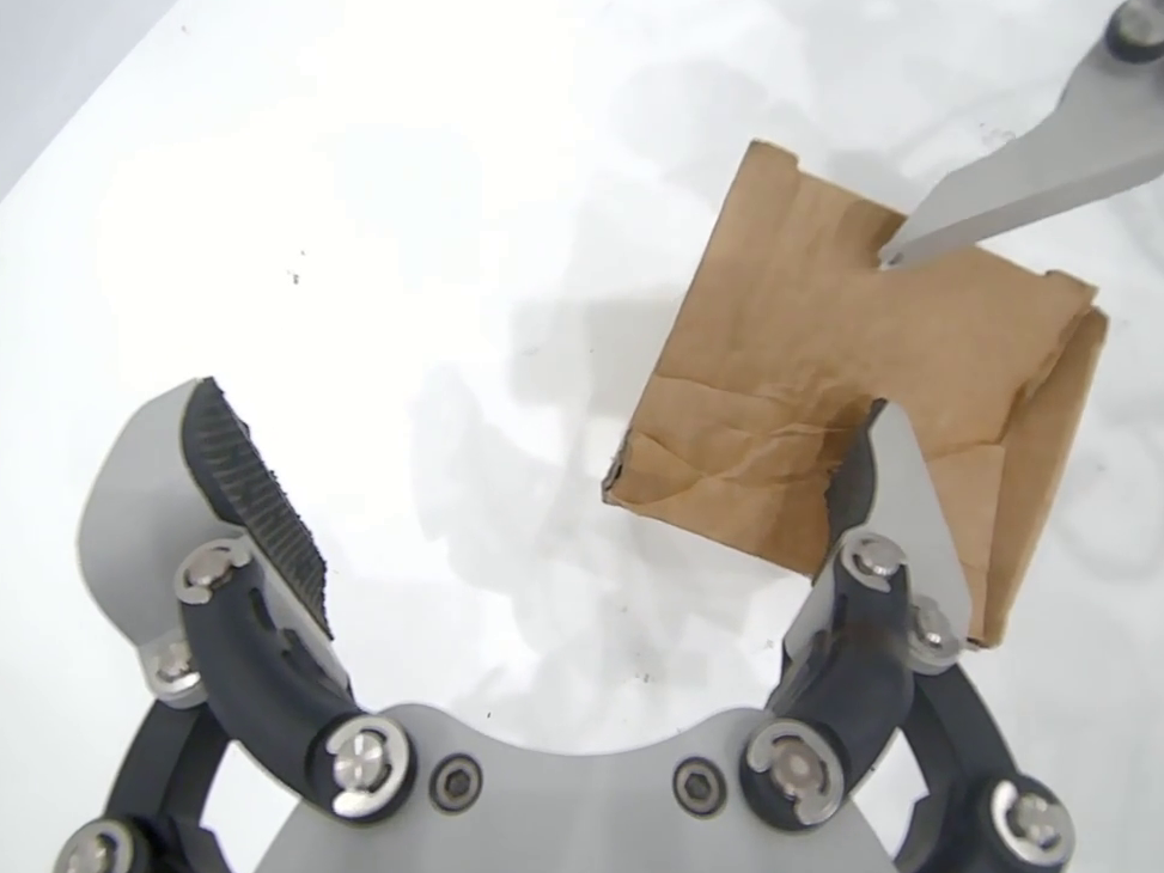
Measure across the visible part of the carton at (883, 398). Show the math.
Physical span: about 8.7 cm
Opposite edges: (676, 318), (1064, 469)
Span in pixels = sqrt((1064 - 676)^2 + (469 - 318)^2) = 416 px
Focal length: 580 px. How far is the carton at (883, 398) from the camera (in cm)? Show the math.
Distance from the camera = focal length * physical span / span in pixels = 580 * 8.7 / 416 = 12.1 cm
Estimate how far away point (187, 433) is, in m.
0.080
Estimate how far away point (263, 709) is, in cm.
6.2
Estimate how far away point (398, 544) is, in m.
0.198
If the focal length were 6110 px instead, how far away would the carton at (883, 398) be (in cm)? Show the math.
Distance from the camera = focal length * physical span / span in pixels = 6110 * 8.7 / 416 = 127.8 cm
